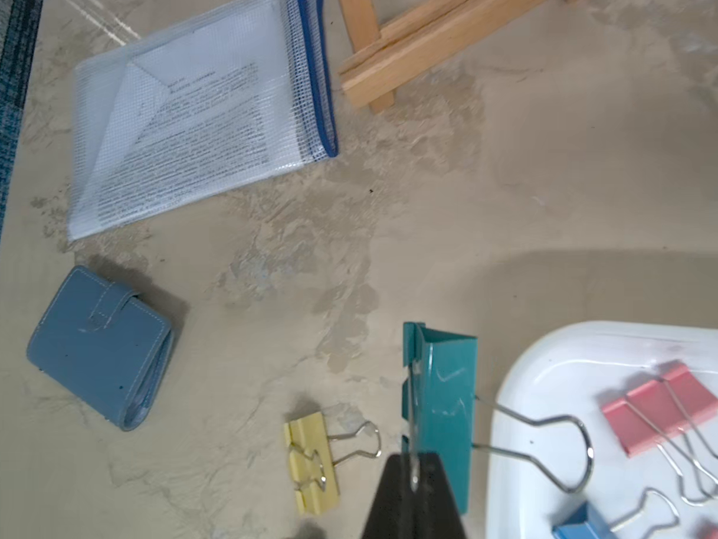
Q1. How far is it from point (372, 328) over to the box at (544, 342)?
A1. 11.6cm or so.

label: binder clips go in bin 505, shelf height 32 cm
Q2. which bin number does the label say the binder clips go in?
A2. the label says they go in bin 505.

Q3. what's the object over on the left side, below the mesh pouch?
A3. it's a small blue wallet with a strap closure.

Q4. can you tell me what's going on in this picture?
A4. a gripper is holding a teal binder clip over a worn beige surface, with a white container of clips, a yellow clip, a blue wallet and a mesh zip pouch with paper in it around it.

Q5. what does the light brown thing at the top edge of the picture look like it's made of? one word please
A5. wood

